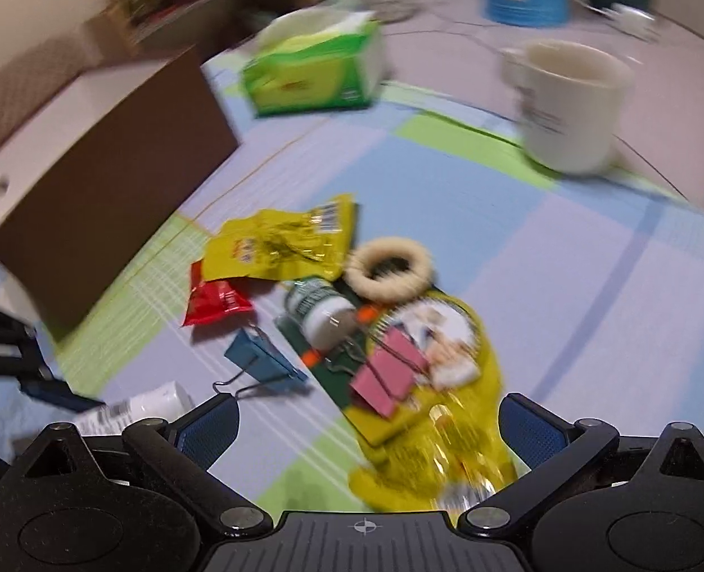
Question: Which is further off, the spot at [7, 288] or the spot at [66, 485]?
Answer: The spot at [7, 288] lies farther out.

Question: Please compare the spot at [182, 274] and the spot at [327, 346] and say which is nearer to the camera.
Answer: Pretty sure it's the spot at [327, 346].

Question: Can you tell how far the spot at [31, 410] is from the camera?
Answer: Looks like 0.271 m.

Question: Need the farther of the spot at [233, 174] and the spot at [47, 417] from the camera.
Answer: I think the spot at [233, 174].

